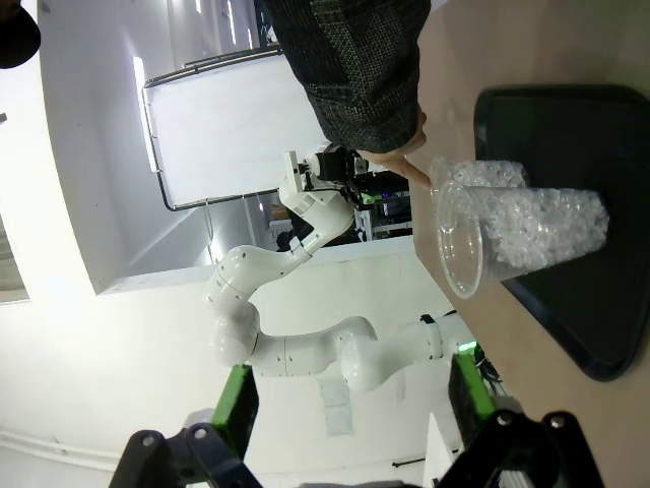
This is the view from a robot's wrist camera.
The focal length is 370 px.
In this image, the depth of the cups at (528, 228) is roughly twenty-four centimetres.
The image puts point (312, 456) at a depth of two hundred fifty-four centimetres.
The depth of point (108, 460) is two hundred thirty-three centimetres.
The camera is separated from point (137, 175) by two hundred seventy-three centimetres.
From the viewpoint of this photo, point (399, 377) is two hundred thirty centimetres away.
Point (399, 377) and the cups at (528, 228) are two hundred twenty-five centimetres apart.
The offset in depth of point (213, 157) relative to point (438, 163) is one hundred eighty-eight centimetres.
